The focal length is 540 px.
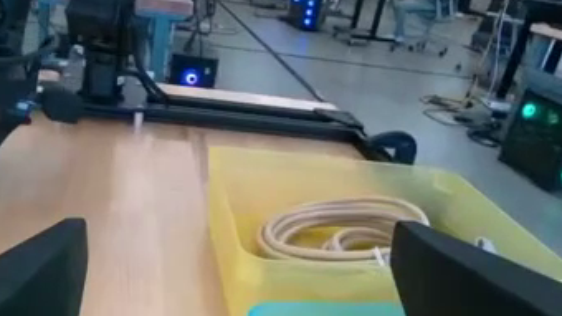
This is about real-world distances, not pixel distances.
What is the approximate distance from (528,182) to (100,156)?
314.8cm

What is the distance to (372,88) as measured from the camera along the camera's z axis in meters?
4.280

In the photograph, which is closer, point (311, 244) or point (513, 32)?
point (311, 244)

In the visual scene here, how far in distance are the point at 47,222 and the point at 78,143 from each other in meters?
0.183

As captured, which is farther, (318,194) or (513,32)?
(513,32)

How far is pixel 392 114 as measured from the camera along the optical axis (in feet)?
12.566

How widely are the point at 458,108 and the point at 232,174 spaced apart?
3.850 meters

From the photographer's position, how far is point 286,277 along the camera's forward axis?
1.110 ft

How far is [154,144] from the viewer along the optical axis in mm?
645

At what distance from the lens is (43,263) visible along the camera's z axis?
77mm

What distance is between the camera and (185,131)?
0.709m

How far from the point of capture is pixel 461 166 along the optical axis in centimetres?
331.2

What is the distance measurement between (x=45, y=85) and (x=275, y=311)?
0.510m

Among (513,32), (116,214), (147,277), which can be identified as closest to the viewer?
(147,277)

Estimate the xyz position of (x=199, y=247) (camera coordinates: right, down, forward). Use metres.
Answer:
(-0.072, 0.077, 0.460)

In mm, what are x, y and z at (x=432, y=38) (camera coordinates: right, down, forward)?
(1350, -1089, 5155)

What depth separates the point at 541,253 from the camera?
1.556 ft

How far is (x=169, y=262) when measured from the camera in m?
0.429

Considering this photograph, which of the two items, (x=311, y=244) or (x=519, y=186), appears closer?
(x=311, y=244)

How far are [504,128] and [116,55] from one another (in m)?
3.295

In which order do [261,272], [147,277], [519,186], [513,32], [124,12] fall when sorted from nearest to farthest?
[261,272]
[147,277]
[124,12]
[519,186]
[513,32]

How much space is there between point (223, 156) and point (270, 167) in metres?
0.047

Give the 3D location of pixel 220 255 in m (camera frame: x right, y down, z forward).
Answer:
(-0.048, 0.077, 0.421)
